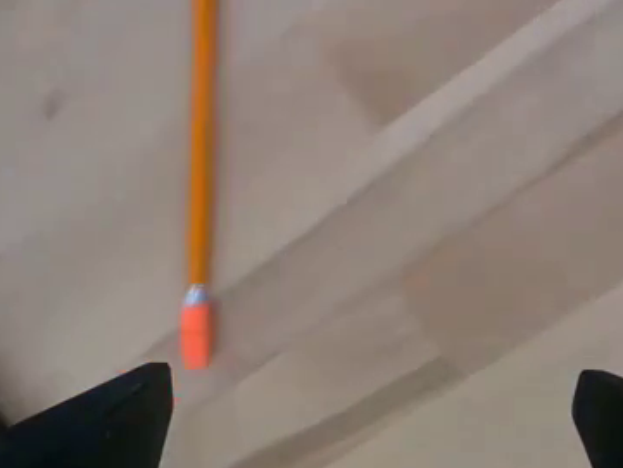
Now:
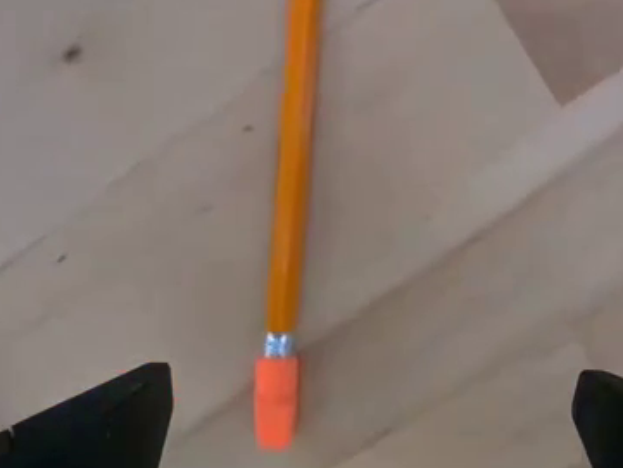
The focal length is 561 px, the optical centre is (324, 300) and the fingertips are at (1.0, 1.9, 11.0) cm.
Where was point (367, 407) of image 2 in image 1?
[260, 337]
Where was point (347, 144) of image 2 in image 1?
[238, 155]
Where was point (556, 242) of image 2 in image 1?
[379, 223]
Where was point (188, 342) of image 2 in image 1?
[137, 297]
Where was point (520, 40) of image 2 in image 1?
[344, 88]
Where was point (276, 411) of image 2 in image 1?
[197, 341]
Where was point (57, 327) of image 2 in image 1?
[47, 291]
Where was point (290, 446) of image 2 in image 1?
[208, 365]
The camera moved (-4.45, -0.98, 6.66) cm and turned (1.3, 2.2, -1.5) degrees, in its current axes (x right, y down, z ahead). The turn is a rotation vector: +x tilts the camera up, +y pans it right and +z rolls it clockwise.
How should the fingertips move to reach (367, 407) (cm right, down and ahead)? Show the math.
Same point in image 1: (260, 337)
Lens distortion: small
Corrected for the turn = (260, 337) rotated by (-1.3, -2.2, 1.5) degrees = (237, 348)
Disparity in x = 237 − 367 = -130 px
Pixels from centre = 237 − 324 = -87 px
Depth = (focal length × move right − pixels from centre × move ahead) / disparity = (561 × (-4.45) − (-87) × 6.66) / (-130) = (-2496.45 − (-579.42)) / (-130) = -1917.03 / (-130) = 14.7 cm
Right of the camera = (x − centre x) × depth / focal length = (367 − 324) × 14.7 / 561 = 1.1 cm
Down from the camera = (y − centre y) × depth / focal length = (407 − 300) × 14.7 / 561 = 2.8 cm
Offset = (right, down, depth) − fingertips = (1.1, 2.8, 14.7) − (1.0, 1.9, 11.0) = (0.1, 0.9, 3.7) cm
Between the fingers? no
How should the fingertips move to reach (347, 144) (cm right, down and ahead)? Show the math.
Same point in image 1: (238, 155)
Lens distortion: small
Corrected for the turn = (238, 155) rotated by (-1.3, -2.2, 1.5) degrees = (220, 165)
Disparity in x = 220 − 347 = -127 px
Pixels from centre = 220 − 324 = -104 px
Depth = (focal length × move right − pixels from centre × move ahead) / disparity = (561 × (-4.45) − (-104) × 6.66) / (-127) = (-2496.45 − (-692.64)) / (-127) = -1803.81 / (-127) = 14.2 cm
Right of the camera = (x − centre x) × depth / focal length = (347 − 324) × 14.2 / 561 = 0.6 cm
Down from the camera = (y − centre y) × depth / focal length = (144 − 300) × 14.2 / 561 = -3.9 cm
Offset = (right, down, depth) − fingertips = (0.6, -3.9, 14.2) − (1.0, 1.9, 11.0) = (-0.4, -5.8, 3.2) cm
Between the fingers? no
